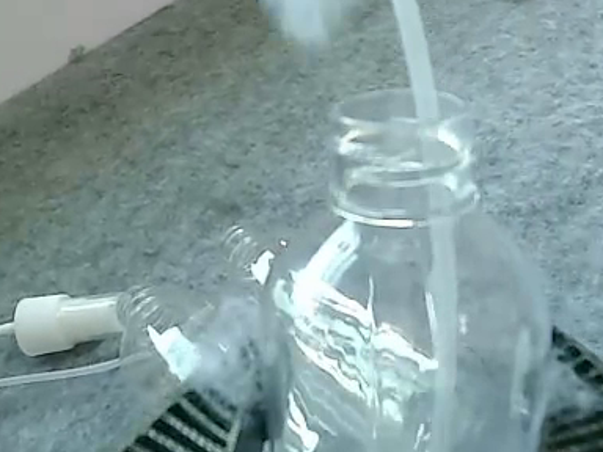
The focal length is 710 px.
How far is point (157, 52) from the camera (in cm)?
45.0
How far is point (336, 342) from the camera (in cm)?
11.2
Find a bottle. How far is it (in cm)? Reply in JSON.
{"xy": [347, 300], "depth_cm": 11.0}
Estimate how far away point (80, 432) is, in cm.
25.2
